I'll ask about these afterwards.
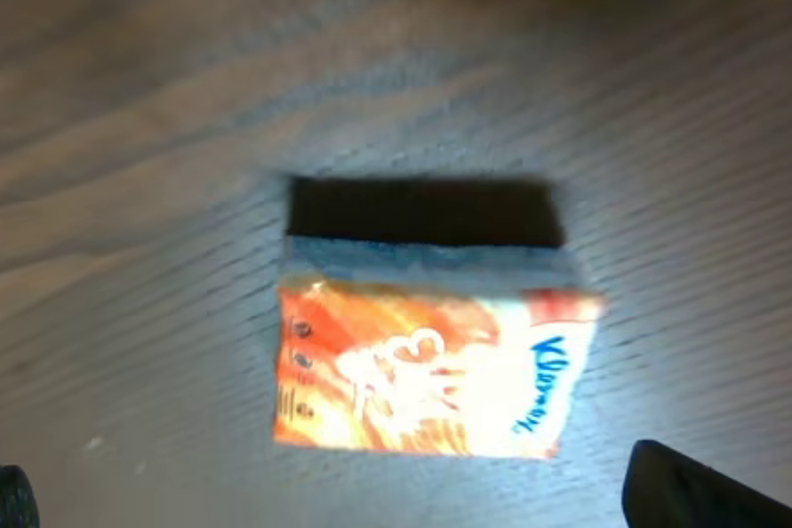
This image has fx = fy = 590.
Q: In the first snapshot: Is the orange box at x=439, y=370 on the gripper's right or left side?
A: right
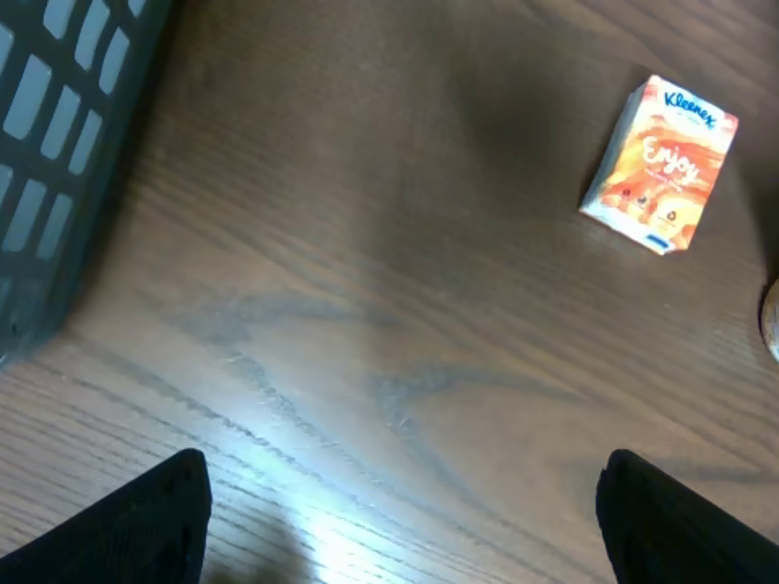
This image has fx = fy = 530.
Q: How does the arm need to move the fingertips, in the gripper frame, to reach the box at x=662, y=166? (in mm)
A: 125 right; 17 up; 180 forward
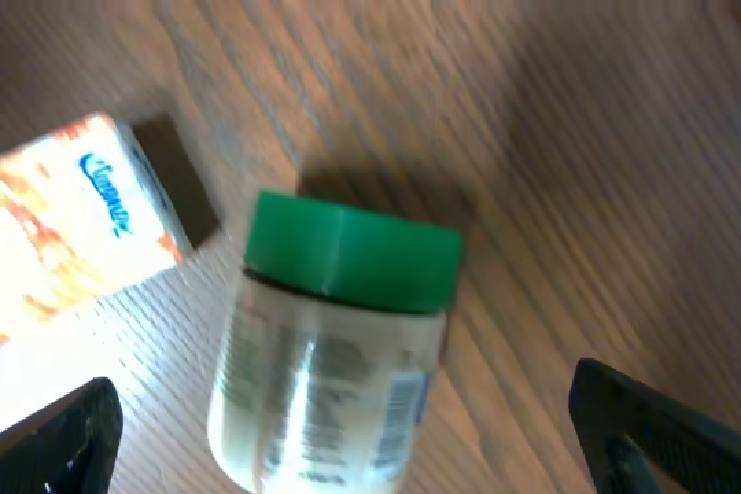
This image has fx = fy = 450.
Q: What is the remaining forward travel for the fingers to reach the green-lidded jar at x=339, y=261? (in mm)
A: 35
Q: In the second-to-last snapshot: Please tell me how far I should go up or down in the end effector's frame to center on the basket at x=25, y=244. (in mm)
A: 4 up
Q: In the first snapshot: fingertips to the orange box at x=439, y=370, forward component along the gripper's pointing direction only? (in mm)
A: 47
